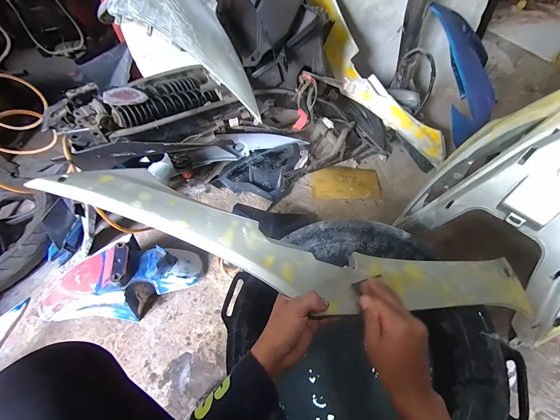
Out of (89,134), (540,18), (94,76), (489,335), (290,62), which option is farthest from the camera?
(540,18)

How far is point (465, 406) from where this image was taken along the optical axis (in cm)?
41.8

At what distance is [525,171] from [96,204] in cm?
69.1

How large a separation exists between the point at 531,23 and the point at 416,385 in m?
1.823

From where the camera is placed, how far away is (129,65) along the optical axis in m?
0.958

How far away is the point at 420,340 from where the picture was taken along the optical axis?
312 millimetres

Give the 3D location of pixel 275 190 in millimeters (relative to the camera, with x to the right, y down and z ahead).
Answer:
(-15, -66, 883)

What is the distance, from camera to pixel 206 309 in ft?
2.346

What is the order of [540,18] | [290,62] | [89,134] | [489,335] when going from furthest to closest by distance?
[540,18]
[290,62]
[89,134]
[489,335]

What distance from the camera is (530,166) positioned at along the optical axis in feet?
1.462

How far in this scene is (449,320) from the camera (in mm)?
507

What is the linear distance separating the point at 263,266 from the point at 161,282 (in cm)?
43.7

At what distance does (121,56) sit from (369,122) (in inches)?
35.69

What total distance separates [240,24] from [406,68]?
56.7 centimetres

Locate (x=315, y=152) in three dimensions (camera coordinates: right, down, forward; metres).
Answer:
(0.139, -0.225, 1.023)

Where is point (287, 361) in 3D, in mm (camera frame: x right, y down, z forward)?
(9, 193, 329)

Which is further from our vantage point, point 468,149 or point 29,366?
point 468,149

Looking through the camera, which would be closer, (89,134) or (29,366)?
(29,366)

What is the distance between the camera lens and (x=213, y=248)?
36.2 cm

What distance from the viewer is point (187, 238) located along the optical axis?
0.360m

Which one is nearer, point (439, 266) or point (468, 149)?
point (439, 266)

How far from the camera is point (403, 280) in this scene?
424 mm

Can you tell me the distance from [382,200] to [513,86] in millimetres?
902
